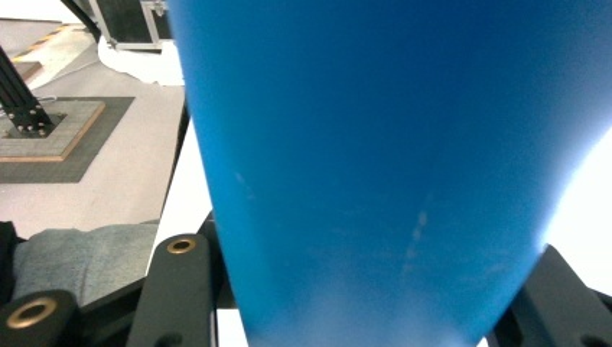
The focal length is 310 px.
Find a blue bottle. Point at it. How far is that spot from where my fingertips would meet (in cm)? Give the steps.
Where the fingertips would meet: pixel (330, 197), depth ≈ 11.2 cm
Blue bottle: pixel (376, 143), depth ≈ 4.2 cm
Forward = object depth - fingertip depth = 4.2 - 11.2 = -7.0 cm
Right of the fingertips ≈ 0.0 cm
Down from the fingertips ≈ -1.2 cm
Distance = sqrt(forward^2 + right^2 + down^2) = sqrt((-7.0)^2 + 0.0^2 + (-1.2)^2) = 7.1 cm
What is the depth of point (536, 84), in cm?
3.7
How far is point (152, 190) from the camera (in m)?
1.128
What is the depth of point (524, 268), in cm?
6.0
